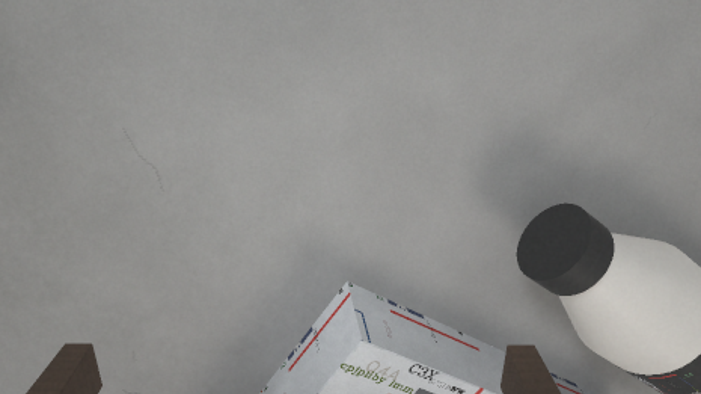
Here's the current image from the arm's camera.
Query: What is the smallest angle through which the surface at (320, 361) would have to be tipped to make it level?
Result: 90 degrees
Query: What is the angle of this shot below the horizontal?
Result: 59 degrees
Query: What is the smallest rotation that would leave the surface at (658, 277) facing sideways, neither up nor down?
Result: 40 degrees
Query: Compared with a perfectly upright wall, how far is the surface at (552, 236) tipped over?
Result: 0 degrees
